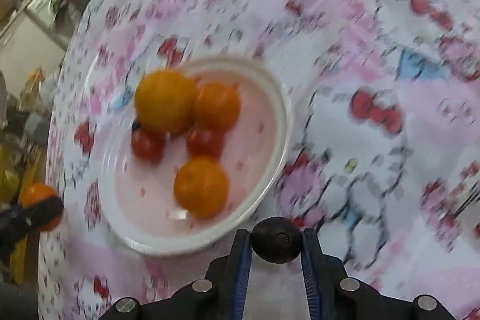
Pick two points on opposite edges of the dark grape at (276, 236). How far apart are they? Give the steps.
Real size ≈ 2.4 cm
Opposite edges: (276, 216), (276, 263)
Size in the image = 263 - 216 = 47 px
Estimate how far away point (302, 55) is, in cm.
23.1
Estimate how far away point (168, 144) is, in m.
0.242
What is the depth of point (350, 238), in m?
0.159
